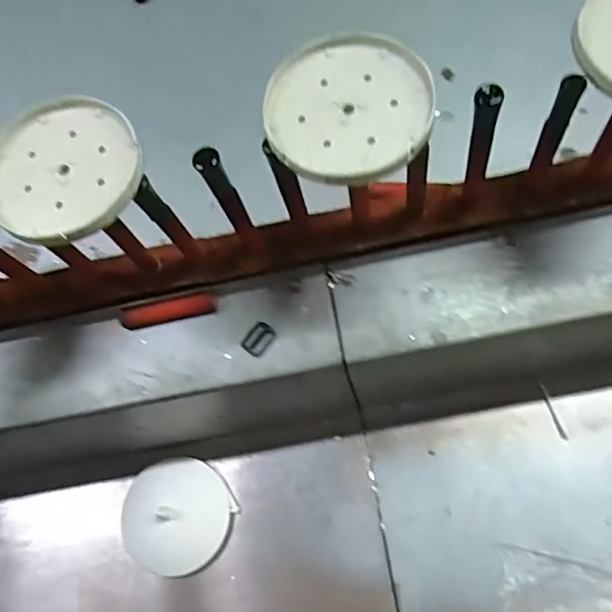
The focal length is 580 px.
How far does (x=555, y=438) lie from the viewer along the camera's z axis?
634 millimetres

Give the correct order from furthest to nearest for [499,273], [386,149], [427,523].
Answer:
[427,523]
[499,273]
[386,149]

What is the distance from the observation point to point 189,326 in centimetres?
55.0

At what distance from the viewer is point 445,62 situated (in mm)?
668

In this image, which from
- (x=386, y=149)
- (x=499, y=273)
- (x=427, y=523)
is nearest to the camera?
(x=386, y=149)

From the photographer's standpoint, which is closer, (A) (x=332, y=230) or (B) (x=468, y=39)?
(A) (x=332, y=230)

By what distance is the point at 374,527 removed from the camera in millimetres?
630

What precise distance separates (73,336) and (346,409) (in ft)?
1.003

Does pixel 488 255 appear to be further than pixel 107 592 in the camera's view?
No

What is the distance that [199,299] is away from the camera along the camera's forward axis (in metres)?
0.543

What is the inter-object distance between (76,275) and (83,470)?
11.71 inches

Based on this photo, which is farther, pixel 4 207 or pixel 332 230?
pixel 332 230

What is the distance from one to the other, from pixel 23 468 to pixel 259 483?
0.999 ft

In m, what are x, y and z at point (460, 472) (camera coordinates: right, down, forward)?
(0.170, 0.182, 0.636)

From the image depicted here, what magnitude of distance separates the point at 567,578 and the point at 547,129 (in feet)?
1.437

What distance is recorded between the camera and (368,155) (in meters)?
0.369

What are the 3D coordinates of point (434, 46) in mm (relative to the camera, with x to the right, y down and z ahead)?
(148, -300, 667)

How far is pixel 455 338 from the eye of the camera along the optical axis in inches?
20.11

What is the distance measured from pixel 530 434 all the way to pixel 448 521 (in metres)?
0.131

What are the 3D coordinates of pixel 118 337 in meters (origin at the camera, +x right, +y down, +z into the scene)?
(-0.180, 0.030, 0.555)

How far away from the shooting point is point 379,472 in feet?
2.131

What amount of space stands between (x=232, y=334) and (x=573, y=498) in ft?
1.316

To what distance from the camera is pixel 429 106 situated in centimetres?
37.0
